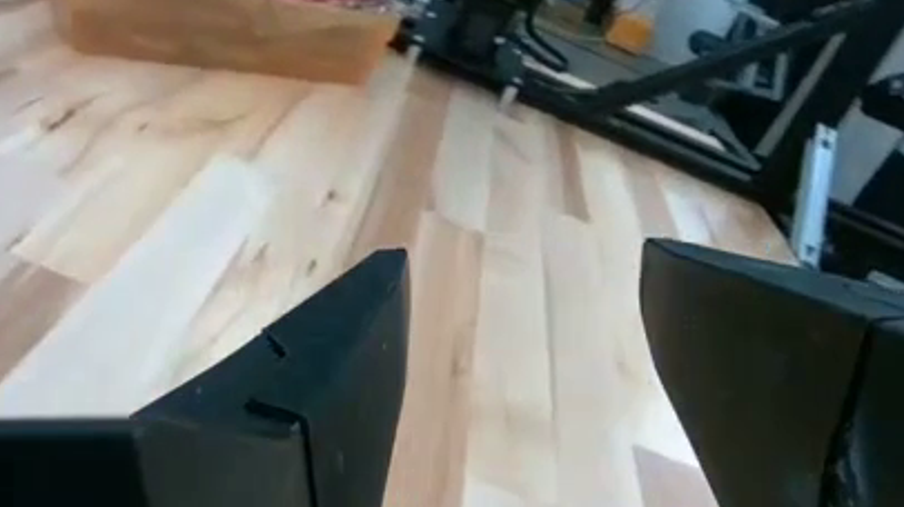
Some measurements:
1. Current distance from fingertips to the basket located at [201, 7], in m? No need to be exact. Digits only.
0.45
